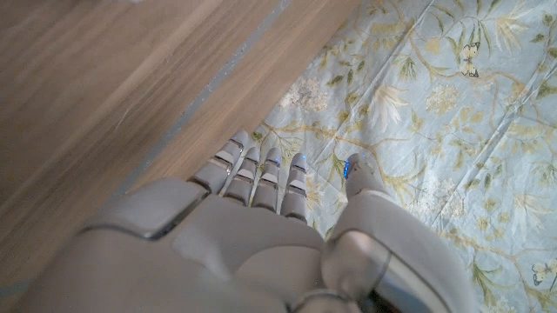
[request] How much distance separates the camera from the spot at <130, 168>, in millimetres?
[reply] around 219mm
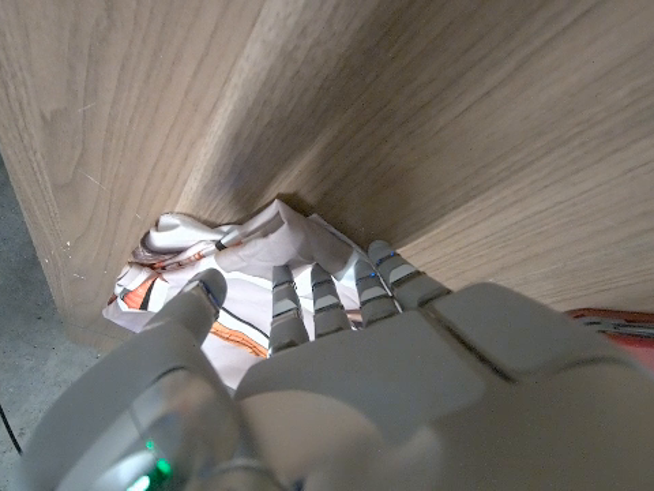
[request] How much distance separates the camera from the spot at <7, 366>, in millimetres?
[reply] around 645mm
